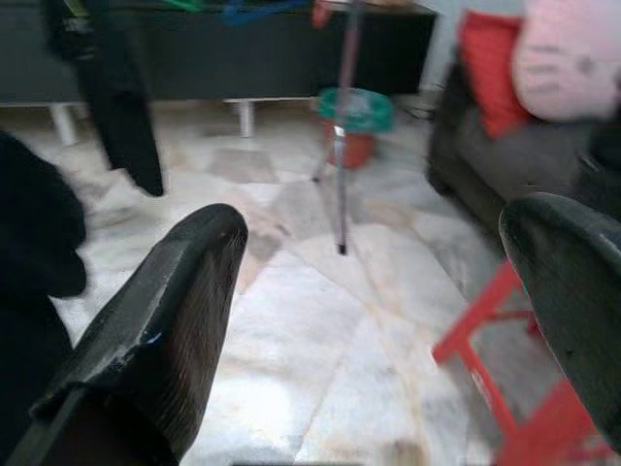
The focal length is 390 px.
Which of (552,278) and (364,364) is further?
(364,364)

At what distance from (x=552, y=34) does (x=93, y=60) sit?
3.429 ft

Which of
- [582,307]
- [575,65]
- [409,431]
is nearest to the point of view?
[582,307]

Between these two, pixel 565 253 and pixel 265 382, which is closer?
pixel 565 253

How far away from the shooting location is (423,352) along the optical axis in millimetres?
899

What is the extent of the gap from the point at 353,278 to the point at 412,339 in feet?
0.739

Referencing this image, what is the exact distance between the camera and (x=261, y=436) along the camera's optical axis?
2.483ft

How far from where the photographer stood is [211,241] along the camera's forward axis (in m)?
0.077

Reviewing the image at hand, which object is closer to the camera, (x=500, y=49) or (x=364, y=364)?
(x=364, y=364)

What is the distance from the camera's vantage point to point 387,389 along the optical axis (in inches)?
32.89

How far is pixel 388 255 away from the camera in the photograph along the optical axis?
3.697 feet

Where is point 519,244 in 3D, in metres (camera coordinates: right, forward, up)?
(0.051, 0.094, -0.003)

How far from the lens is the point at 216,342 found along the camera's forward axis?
0.081m

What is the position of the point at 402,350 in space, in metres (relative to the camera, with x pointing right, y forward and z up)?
(0.213, 0.901, -0.281)

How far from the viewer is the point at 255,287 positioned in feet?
3.344

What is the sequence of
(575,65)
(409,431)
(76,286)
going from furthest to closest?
1. (575,65)
2. (409,431)
3. (76,286)

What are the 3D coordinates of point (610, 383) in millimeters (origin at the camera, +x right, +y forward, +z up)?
(54, 69, -27)

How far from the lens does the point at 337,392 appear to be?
2.708 ft

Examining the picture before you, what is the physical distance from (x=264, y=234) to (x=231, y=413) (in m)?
0.528

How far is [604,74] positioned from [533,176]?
0.292 meters

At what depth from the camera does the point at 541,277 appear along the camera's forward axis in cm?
8.6

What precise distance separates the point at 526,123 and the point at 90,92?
106.1 cm

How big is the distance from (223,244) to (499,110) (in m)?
1.099
